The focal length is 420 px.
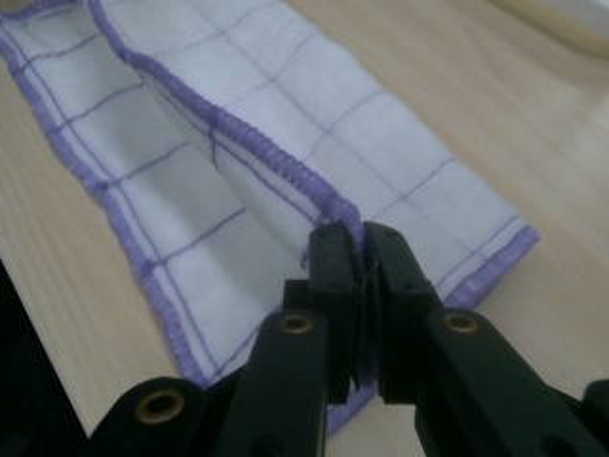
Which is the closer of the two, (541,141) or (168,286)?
(168,286)

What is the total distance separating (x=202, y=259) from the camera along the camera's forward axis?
0.151 metres

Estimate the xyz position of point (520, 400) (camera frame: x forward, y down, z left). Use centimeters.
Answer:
(5.2, 2.2, -2.8)

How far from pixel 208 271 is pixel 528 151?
157mm

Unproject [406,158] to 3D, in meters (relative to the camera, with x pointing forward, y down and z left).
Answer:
(0.189, -0.032, -0.047)

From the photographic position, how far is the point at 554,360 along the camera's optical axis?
0.486ft

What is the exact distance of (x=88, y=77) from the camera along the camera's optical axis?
0.202 metres

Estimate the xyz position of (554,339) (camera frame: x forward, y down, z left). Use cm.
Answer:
(15.2, 4.2, -9.4)

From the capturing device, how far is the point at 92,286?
0.510 feet

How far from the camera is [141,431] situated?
0.052m

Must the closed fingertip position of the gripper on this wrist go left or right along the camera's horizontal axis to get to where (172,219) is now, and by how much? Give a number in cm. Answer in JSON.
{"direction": "left", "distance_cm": 6.3}

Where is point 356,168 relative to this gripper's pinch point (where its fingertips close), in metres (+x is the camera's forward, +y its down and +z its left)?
(0.073, -0.033, -0.012)

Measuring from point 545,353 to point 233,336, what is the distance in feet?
0.372

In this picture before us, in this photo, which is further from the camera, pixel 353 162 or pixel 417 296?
pixel 353 162

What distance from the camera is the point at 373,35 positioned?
9.02 inches

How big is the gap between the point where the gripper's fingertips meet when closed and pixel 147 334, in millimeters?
79

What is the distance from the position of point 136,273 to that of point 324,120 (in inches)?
4.26

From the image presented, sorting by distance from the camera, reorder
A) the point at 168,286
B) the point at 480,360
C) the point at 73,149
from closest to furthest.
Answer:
1. the point at 480,360
2. the point at 168,286
3. the point at 73,149

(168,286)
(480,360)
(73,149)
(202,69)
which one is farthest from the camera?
(202,69)

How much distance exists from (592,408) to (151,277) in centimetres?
13.4

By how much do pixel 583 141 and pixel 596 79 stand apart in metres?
0.050

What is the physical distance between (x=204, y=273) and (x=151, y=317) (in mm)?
25

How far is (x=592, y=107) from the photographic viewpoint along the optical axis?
0.688 feet

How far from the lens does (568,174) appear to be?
18.9 centimetres

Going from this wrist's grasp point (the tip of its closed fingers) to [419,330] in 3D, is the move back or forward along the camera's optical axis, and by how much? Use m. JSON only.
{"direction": "back", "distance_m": 0.039}

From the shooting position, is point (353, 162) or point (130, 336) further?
point (353, 162)

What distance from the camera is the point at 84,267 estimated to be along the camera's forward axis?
15.9 cm
